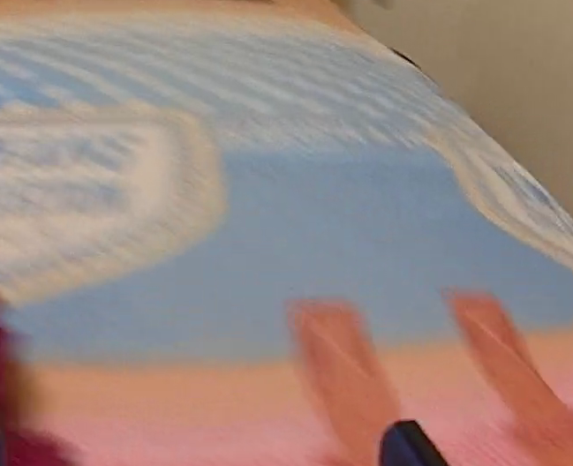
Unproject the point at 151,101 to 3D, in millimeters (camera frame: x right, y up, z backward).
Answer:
(-162, 164, -640)

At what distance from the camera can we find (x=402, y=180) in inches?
21.88

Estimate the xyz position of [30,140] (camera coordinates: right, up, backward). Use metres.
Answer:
(-0.263, 0.101, -0.516)

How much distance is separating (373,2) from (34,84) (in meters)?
1.44

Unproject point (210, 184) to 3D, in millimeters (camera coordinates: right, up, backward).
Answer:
(-68, 45, -488)

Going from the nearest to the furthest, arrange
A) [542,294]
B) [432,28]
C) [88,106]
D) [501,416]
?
[501,416] → [542,294] → [88,106] → [432,28]

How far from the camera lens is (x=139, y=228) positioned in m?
0.41

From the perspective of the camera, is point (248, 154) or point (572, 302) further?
point (248, 154)

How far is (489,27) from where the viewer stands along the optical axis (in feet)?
5.96

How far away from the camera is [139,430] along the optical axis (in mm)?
262

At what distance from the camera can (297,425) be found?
28.2 centimetres

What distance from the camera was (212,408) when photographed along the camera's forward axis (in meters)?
0.28

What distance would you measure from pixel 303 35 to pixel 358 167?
1.913 ft

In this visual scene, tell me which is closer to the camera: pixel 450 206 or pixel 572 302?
pixel 572 302

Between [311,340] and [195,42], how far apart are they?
2.315 ft

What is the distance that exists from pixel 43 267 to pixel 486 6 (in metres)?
1.95

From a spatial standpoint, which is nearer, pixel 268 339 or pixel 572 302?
pixel 268 339

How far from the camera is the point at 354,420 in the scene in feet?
0.95

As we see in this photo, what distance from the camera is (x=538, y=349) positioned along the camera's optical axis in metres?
0.37

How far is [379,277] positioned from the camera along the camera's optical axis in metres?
0.41

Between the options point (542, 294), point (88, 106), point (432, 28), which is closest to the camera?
point (542, 294)

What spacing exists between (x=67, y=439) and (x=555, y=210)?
1.920ft

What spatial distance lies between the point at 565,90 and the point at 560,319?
134.4 cm
